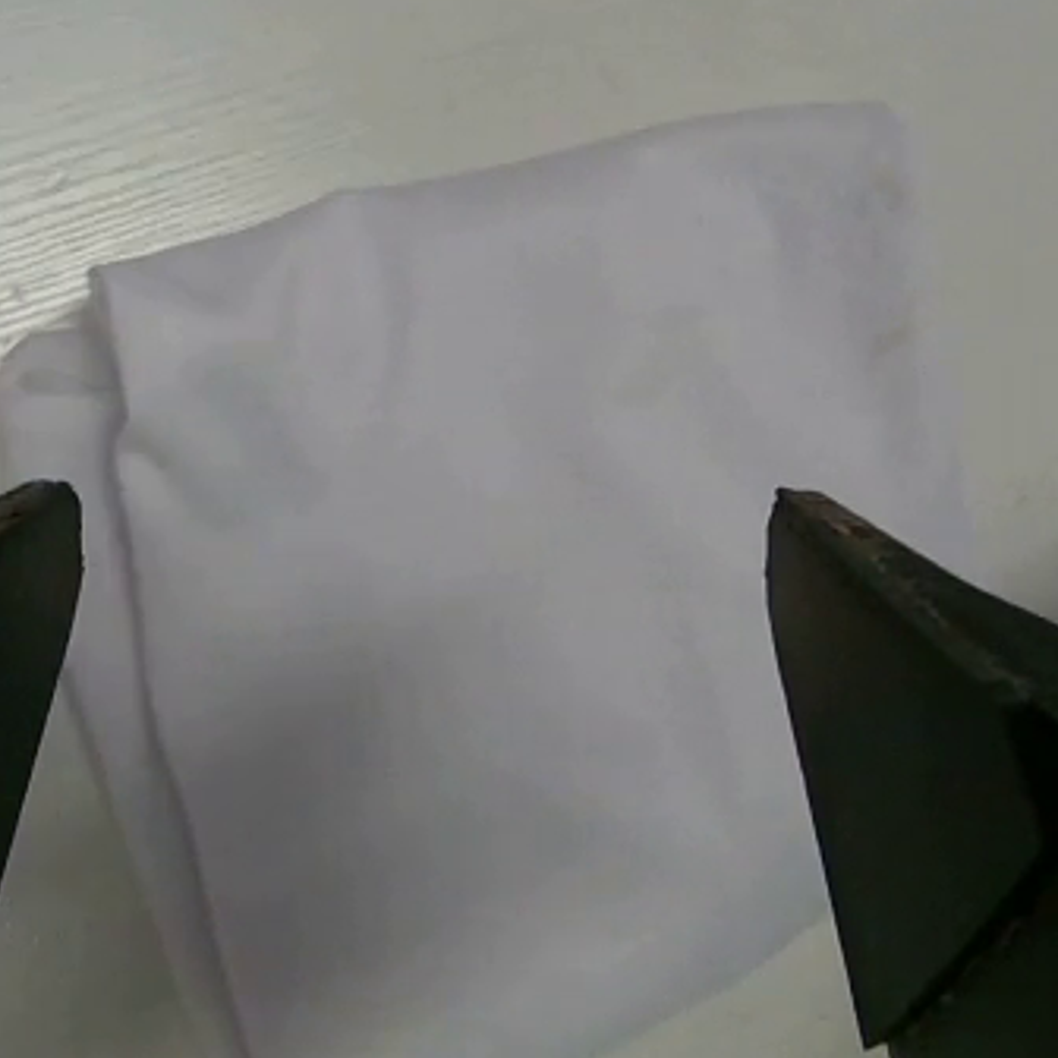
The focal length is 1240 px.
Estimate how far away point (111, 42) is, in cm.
27.9
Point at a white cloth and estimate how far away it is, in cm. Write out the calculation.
Position in the image: (426, 458)
Opposite edges: (420, 188), (664, 1016)
Apparent size = sqrt((664 - 420)^2 + (1016 - 188)^2) = 863 px
Physical size ≈ 21.8 cm
Depth = focal length * physical size / apparent size = 1240 * 21.8 / 863 = 31.3 cm
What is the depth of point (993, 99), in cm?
38.4
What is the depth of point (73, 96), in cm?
27.4
